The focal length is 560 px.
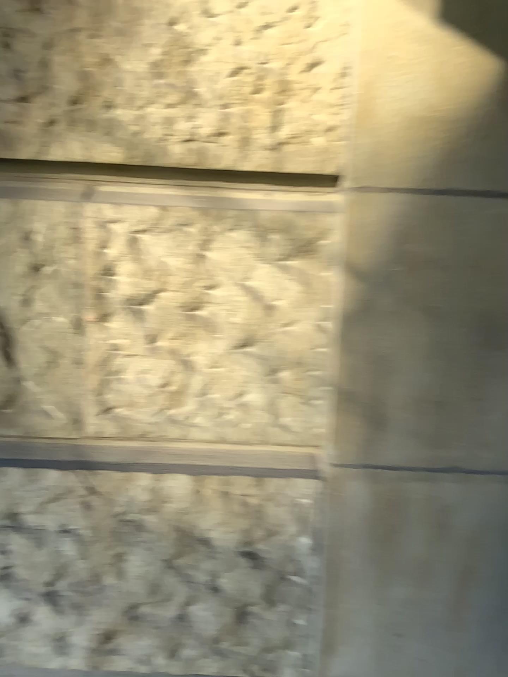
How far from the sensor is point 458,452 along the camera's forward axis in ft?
3.44

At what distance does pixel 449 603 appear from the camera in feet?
3.62

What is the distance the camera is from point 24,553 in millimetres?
1127

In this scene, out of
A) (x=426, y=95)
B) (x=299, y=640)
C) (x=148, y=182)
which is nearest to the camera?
(x=426, y=95)

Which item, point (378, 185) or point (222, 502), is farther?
point (222, 502)

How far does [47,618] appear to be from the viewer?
45.4 inches

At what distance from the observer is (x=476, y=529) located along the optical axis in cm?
108

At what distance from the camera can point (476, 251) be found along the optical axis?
0.99 meters

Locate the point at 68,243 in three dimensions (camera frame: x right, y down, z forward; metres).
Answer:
(-0.33, -0.16, 1.02)

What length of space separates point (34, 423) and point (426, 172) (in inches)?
33.9

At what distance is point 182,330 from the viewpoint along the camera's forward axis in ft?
3.44

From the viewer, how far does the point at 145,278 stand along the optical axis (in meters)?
1.03

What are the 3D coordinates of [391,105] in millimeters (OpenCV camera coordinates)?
(234, -381, 948)

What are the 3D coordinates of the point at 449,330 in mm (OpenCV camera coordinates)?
(355, -1, 1012)

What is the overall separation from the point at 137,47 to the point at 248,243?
15.1 inches

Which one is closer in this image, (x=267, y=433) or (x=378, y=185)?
(x=378, y=185)

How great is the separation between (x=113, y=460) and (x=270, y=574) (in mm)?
388

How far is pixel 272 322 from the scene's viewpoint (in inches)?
41.1

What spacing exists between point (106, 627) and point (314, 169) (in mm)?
998

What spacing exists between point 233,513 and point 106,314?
1.50 feet

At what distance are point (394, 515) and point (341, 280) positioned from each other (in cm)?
46

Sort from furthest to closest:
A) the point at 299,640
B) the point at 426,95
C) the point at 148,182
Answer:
the point at 299,640
the point at 148,182
the point at 426,95
